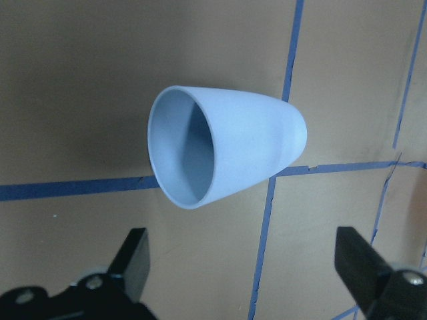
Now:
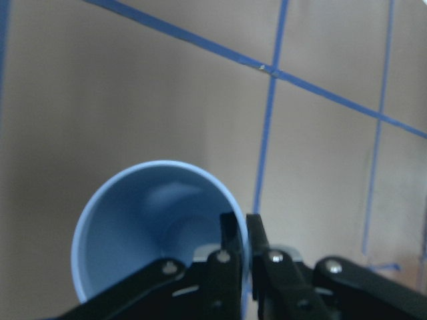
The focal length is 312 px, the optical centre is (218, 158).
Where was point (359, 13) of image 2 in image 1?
out of view
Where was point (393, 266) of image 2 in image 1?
[421, 164]
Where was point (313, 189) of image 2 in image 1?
[350, 68]
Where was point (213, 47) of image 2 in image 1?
out of view
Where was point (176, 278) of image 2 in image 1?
on the gripper
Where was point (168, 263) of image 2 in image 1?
on the gripper
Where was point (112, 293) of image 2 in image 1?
on the gripper
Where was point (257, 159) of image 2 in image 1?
[292, 21]
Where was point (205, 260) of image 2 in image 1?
on the gripper
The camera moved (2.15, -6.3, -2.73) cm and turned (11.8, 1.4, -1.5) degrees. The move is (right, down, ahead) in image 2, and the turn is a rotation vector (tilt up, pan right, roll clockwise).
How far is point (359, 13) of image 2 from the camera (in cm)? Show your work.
Match in image 1: out of view, so can't triangulate
Depth: about 43.0 cm
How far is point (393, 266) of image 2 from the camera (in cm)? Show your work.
Match in image 1: (421, 164)
Lens distortion: small
Corrected for the turn = (421, 164) rotated by (-11.8, -1.4, 1.5) degrees = (415, 234)
Parallax in y = 234 - 266 = -32 px
Pixels from centre = 234 - 158 = 76 px
Depth = (focal length * move down - pixels from centre * move ahead) / parallax = (312 * (-6.3) - 76 * (-2.73)) / (-32) = (-1965.6 - (-207.48)) / (-32) = -1758.12 / (-32) = 54.9 cm
